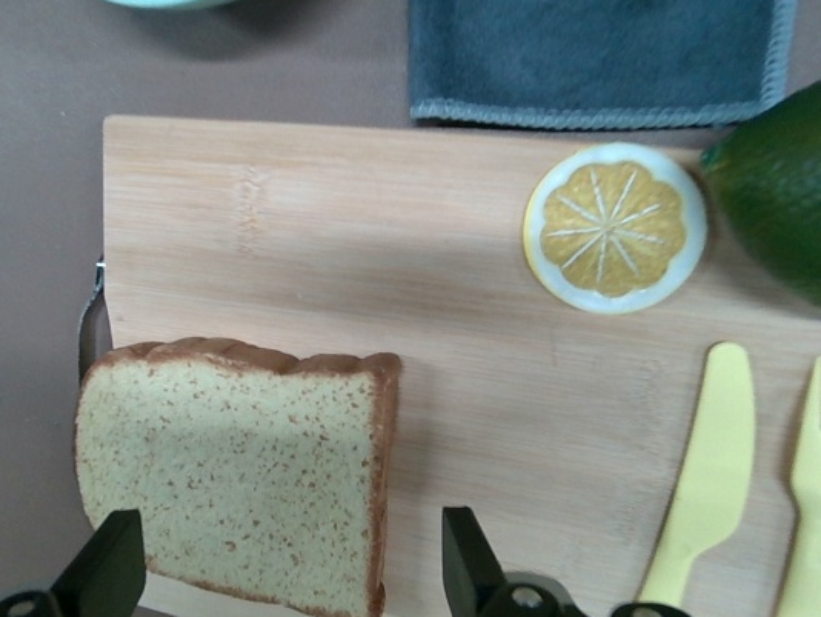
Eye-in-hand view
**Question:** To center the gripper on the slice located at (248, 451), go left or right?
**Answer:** Left, judging by the image.

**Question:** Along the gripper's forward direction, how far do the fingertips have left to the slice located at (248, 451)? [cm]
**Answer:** Approx. 8.0 cm.

